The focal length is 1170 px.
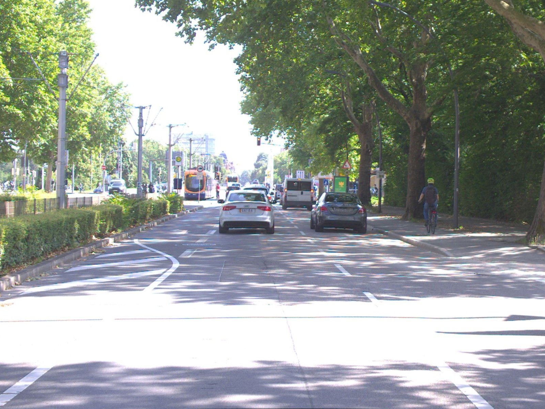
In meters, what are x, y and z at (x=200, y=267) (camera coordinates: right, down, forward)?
(-1.37, 1.18, 22.13)

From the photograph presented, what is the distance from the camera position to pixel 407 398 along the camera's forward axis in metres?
8.63

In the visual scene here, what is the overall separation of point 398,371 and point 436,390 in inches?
34.8

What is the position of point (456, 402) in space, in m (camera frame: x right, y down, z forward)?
(1.34, 1.44, 8.53)

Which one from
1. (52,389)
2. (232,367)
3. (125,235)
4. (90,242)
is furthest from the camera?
(125,235)

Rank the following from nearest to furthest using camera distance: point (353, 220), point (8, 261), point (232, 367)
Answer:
point (232, 367), point (8, 261), point (353, 220)

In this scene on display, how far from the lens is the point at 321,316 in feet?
46.1

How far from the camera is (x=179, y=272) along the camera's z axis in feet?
68.6

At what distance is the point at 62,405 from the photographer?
8221mm

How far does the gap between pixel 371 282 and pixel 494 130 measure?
1253 inches

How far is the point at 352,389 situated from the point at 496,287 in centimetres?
1051

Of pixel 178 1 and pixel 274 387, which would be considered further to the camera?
pixel 178 1

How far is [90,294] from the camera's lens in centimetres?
1684

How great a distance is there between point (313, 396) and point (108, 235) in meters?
24.6

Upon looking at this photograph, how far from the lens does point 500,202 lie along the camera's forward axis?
52058mm

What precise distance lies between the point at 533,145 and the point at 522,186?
5.72ft

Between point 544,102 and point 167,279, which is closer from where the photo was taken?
point 167,279

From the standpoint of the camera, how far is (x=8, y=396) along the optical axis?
8.51 m

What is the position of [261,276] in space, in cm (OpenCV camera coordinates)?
(-18, 122, 2002)

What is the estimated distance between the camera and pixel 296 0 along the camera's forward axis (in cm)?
4654

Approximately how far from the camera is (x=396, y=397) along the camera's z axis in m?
8.66

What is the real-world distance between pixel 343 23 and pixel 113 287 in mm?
37082

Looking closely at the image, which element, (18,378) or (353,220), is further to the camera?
(353,220)
